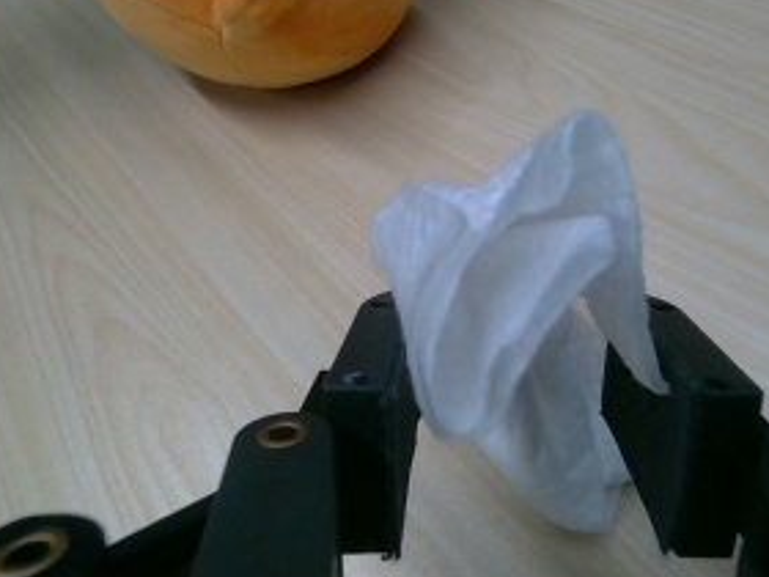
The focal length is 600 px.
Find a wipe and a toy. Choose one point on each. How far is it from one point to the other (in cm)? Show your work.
Wipe: pixel (509, 245), depth ≈ 7.7 cm
Toy: pixel (265, 23), depth ≈ 20.7 cm
Offset across the image ≈ 11.4 cm
Depth offset = 20.7 − 7.7 = 13.0 cm
Straight-line distance = √(offset across the image² + depth offset²) = √(11.4² + 13.0²) = 17.3 cm
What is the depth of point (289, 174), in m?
0.224
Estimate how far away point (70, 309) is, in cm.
20.7
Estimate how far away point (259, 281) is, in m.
0.197
